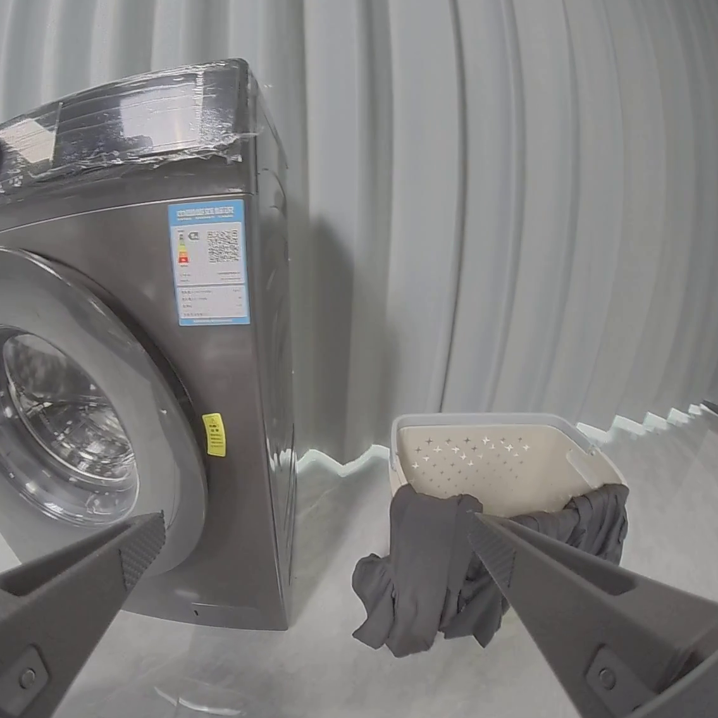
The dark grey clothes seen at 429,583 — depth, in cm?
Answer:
38.3
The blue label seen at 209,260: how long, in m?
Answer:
0.109
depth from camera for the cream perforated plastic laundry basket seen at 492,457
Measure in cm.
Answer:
62.4
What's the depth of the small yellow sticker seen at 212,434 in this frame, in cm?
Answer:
33.9
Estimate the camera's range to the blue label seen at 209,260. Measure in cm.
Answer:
27.6
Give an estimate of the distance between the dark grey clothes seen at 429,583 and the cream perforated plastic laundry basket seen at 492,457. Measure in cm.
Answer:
33.9
